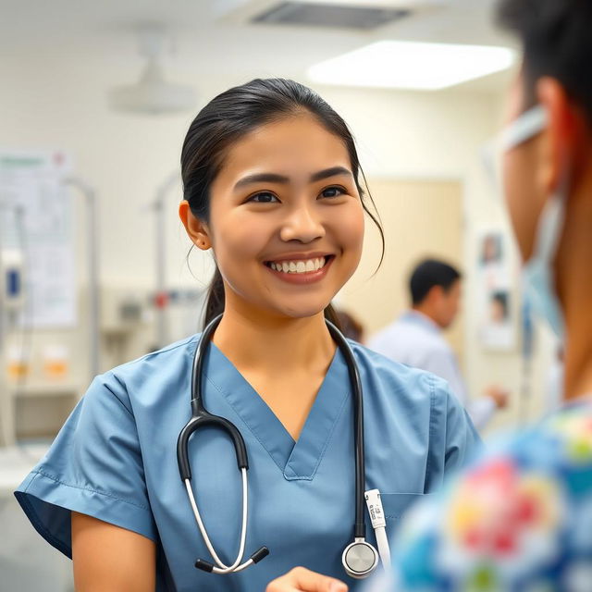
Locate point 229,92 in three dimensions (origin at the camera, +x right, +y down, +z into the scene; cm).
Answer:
(-9, -26, 122)

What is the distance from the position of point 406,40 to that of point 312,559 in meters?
3.23

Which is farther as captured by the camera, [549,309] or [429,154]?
[429,154]

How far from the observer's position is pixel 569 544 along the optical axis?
0.46m

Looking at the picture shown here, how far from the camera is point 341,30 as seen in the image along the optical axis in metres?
3.79

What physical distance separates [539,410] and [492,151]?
15.1 feet

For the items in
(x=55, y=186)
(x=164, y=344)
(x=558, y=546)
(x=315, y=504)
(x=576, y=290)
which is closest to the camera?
(x=558, y=546)

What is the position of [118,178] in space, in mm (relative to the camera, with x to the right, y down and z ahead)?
(-867, -577, 4633)

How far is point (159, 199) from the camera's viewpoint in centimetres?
373

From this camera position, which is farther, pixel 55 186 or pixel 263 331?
pixel 55 186

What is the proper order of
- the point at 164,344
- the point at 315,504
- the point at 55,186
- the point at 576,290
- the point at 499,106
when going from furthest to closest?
1. the point at 499,106
2. the point at 55,186
3. the point at 164,344
4. the point at 315,504
5. the point at 576,290

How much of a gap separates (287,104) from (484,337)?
433 cm

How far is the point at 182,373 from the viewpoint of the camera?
1.23 meters

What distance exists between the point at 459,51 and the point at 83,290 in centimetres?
210

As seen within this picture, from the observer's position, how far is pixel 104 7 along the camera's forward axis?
3.58m

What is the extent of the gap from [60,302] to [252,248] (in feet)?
11.8

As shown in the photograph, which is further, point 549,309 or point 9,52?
point 9,52

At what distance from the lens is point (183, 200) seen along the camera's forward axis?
4.25ft

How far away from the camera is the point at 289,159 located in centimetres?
114

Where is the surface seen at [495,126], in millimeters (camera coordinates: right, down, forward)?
(1130, -962, 5367)

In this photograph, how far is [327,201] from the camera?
1166 millimetres

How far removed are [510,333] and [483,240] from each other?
0.54 m

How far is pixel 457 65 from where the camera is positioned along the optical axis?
4.54m
